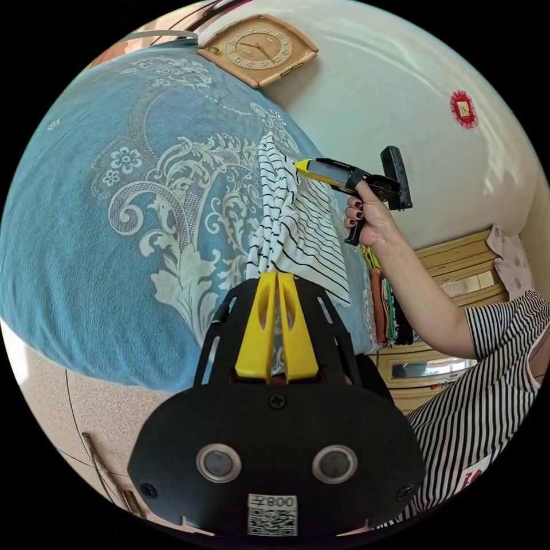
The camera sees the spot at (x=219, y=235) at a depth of 27.4 cm.
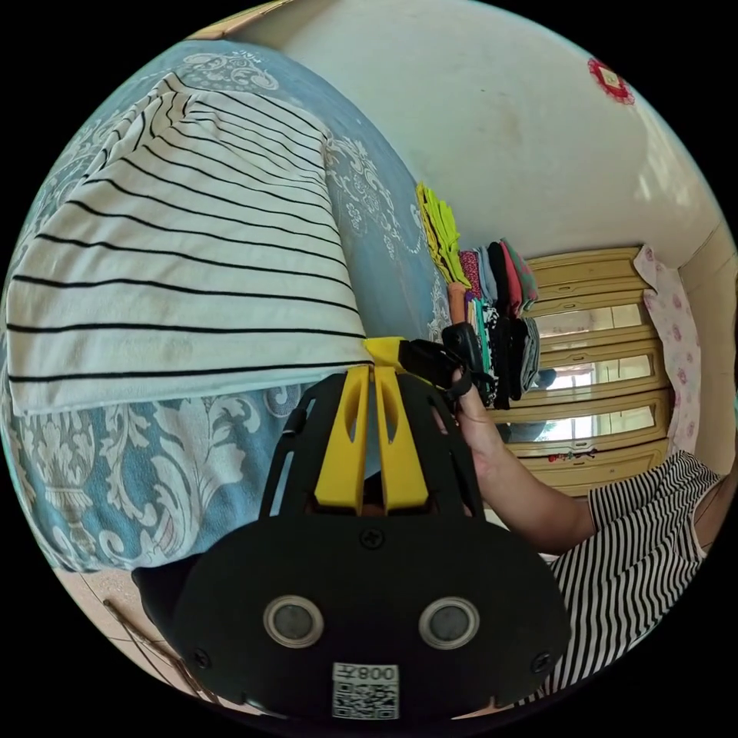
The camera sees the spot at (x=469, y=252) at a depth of 170.8 cm.
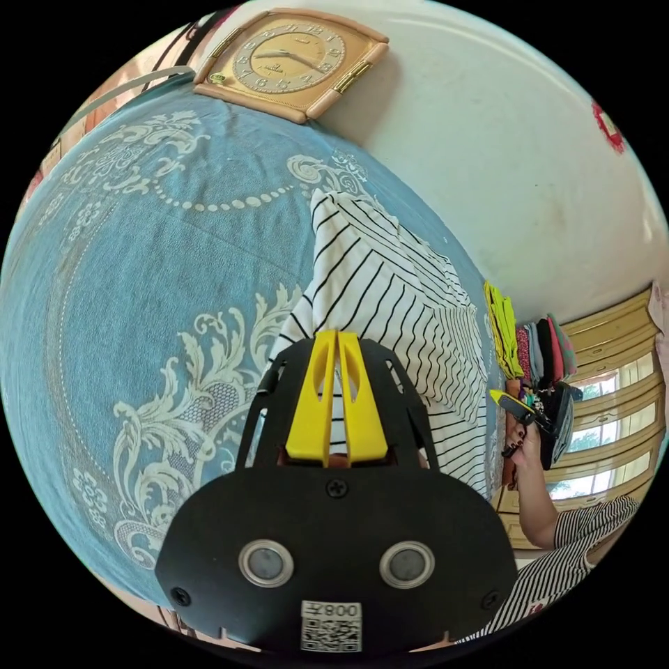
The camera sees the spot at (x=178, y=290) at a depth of 21.3 cm.
